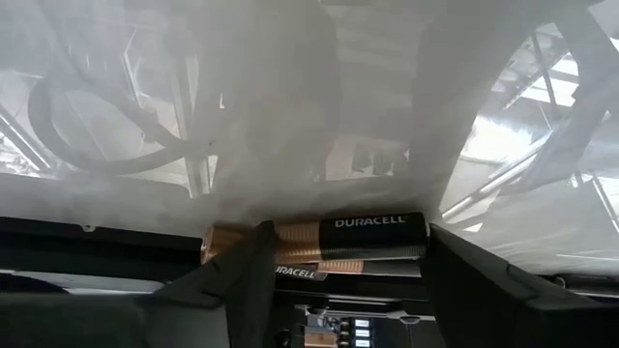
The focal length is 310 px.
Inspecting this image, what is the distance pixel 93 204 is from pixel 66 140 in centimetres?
3.7

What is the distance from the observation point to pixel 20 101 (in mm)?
60

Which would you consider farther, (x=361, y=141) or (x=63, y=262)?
(x=63, y=262)

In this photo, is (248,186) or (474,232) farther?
(474,232)

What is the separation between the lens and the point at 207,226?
0.367 ft

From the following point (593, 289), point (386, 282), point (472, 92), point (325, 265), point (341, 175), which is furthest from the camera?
point (593, 289)

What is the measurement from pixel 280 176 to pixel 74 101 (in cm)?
4.6

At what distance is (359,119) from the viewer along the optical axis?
6.2cm

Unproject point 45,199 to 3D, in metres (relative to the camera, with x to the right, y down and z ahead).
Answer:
(-0.085, 0.007, 0.099)

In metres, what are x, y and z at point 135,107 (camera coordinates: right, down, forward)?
(-0.035, -0.014, 0.061)

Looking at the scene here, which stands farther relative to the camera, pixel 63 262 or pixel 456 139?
pixel 63 262

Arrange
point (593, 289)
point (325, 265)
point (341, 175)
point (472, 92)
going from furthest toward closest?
point (593, 289) > point (325, 265) > point (341, 175) > point (472, 92)

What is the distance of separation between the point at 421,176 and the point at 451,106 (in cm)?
2.5

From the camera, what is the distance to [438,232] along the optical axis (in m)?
0.09

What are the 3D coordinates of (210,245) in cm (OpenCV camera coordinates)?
(-3.4, 2.3, 10.5)

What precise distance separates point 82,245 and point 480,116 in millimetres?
135

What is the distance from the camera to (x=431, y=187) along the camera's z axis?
3.30 inches

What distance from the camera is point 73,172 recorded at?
0.08 meters

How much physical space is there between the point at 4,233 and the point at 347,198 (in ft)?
0.41

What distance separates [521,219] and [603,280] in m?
0.11

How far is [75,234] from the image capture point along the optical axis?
0.11m

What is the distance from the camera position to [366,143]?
0.07m

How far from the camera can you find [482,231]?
0.361 feet
